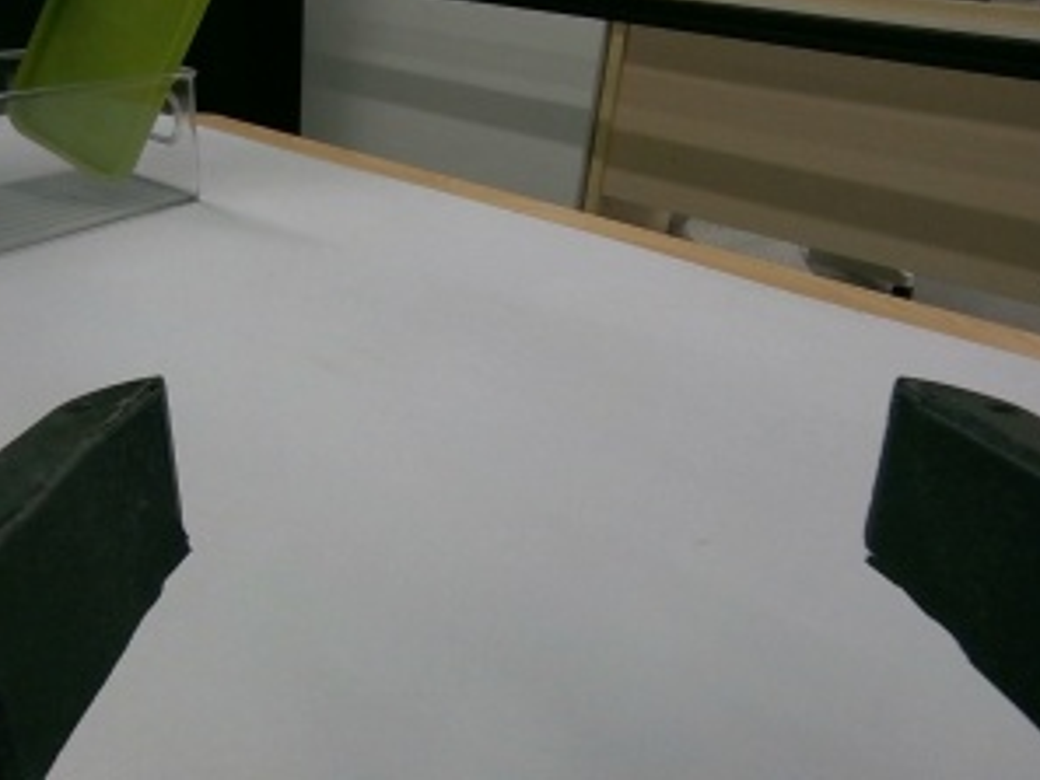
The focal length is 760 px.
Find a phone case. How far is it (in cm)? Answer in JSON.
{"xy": [124, 12], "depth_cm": 40.5}
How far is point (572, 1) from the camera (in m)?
1.117
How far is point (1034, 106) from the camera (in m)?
1.122
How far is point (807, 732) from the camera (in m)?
0.173
